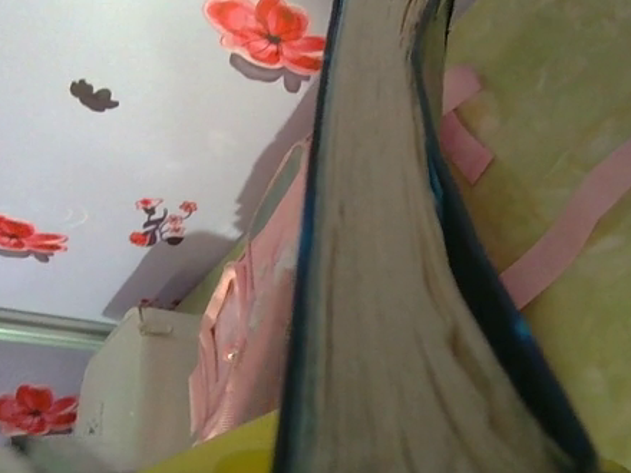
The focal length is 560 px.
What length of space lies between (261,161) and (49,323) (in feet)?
1.535

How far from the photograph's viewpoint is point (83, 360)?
0.881 metres

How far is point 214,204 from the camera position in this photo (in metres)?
0.663

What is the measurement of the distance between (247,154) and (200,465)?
0.538 metres

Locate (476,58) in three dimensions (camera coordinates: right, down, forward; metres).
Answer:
(0.123, -0.136, 0.410)

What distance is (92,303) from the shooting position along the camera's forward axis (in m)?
0.836

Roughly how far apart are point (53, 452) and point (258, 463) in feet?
0.546

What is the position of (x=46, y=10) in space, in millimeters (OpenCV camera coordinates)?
(-211, -178, 443)

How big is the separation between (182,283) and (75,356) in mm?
217

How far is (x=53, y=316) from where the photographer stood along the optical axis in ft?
2.817

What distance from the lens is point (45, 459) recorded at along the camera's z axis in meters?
0.206

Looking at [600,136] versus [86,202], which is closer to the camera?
[600,136]

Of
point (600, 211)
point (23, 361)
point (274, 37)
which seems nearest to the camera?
point (600, 211)

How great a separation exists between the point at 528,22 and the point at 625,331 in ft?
0.733

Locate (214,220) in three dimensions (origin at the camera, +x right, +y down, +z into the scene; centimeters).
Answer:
(-12.0, -2.1, 68.7)

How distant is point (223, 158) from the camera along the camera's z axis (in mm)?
597

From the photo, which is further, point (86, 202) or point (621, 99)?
point (86, 202)

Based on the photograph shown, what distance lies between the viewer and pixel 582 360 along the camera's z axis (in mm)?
287

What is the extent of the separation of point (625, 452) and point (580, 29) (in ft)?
0.805

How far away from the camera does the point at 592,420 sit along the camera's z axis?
0.275m

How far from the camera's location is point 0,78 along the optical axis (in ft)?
1.625

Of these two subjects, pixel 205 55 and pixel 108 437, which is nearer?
pixel 205 55

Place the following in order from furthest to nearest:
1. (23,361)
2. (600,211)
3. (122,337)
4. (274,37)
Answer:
(23,361) → (122,337) → (274,37) → (600,211)
